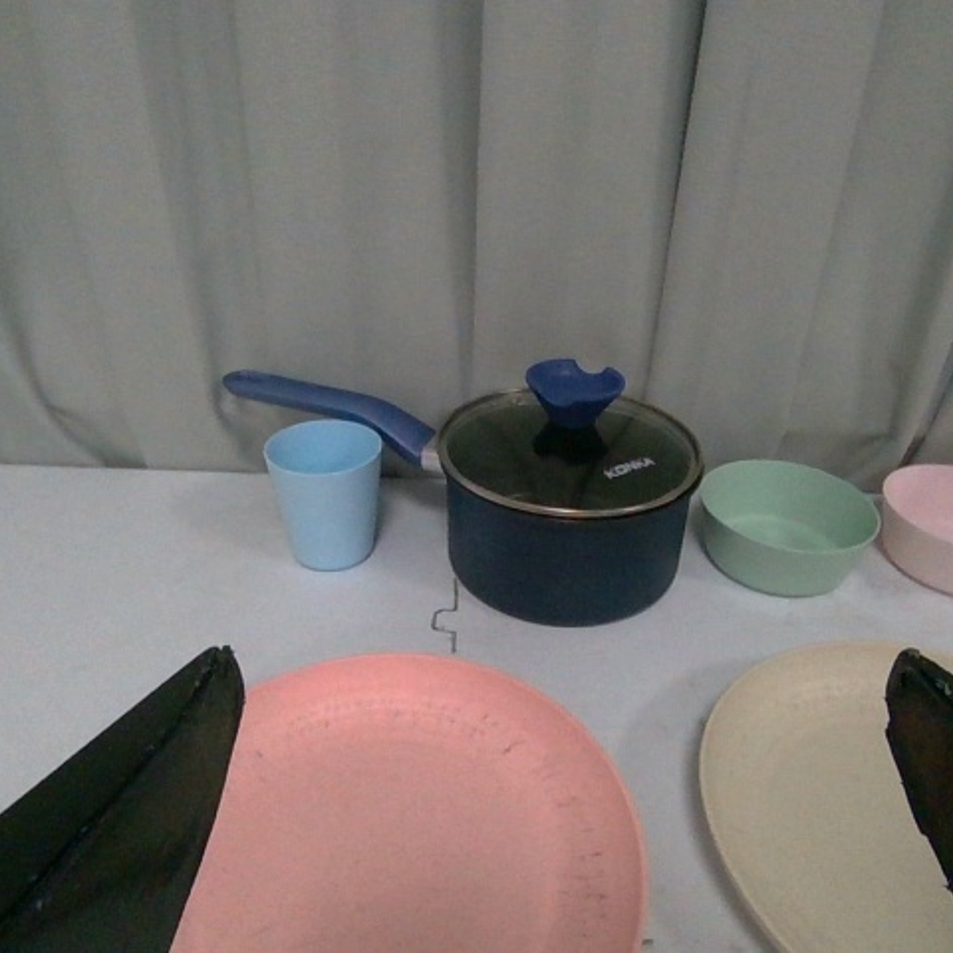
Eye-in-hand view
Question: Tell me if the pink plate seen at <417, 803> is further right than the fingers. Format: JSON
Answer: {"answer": false}

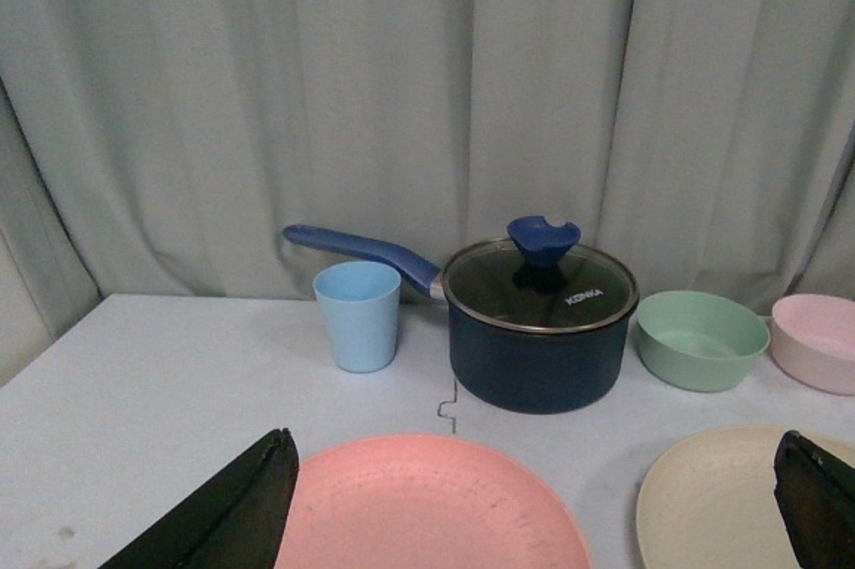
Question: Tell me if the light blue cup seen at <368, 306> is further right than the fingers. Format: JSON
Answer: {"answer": false}

